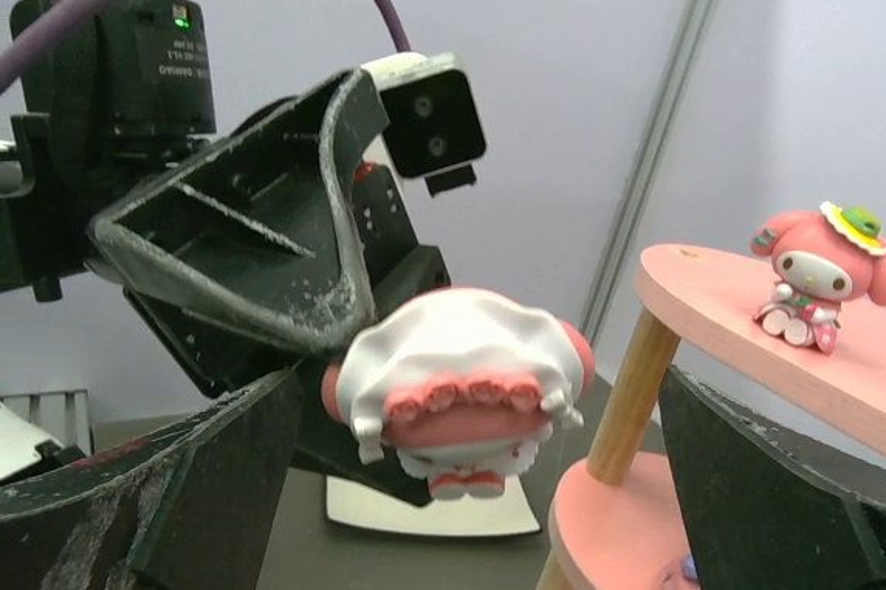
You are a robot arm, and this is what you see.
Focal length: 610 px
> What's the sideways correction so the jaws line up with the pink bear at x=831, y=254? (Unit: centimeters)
Best guess: 13.8 cm to the right.
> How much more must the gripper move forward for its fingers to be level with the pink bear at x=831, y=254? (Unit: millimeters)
89 mm forward.
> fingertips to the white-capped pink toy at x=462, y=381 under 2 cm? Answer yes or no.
no
